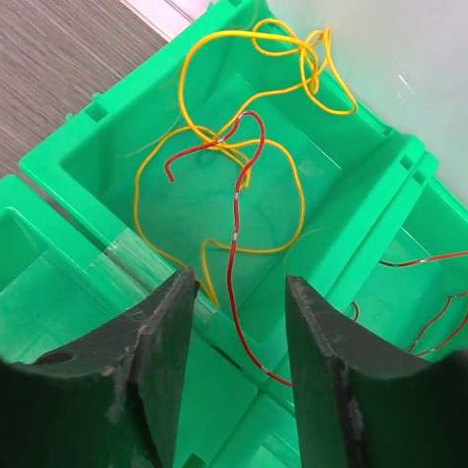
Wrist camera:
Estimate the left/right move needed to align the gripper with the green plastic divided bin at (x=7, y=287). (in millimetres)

left by 115 mm

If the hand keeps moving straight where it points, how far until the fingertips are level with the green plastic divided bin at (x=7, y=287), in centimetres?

3.0 cm

